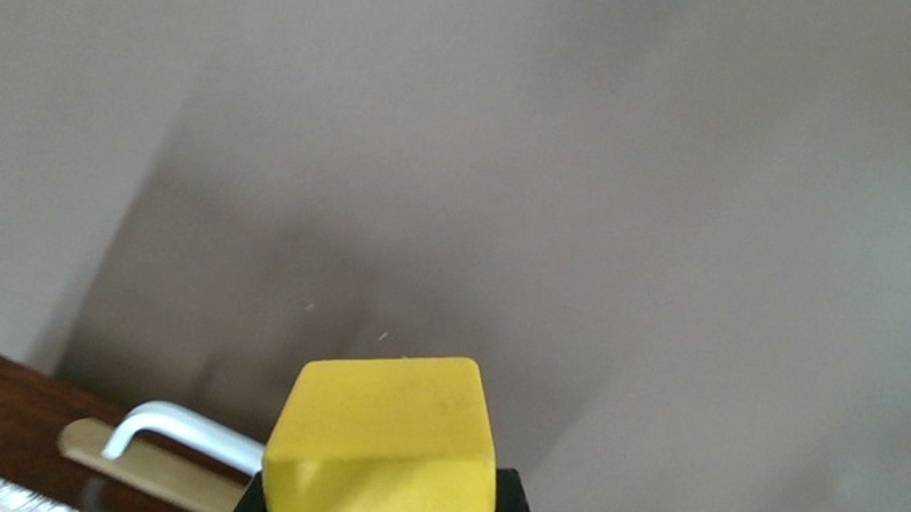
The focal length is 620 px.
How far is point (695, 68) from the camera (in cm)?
39.5
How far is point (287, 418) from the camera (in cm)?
15.2
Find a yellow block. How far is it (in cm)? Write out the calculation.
Location: (379, 459)
Opposite edges: (267, 501), (495, 496)
Apparent span = √((495 - 267)² + (501 - 496)²) = 228 px
Physical span ≈ 5.0 cm
Distance = focal length × physical span / apparent span = 620 × 5.0 / 228 = 13.6 cm
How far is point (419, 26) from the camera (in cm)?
37.7
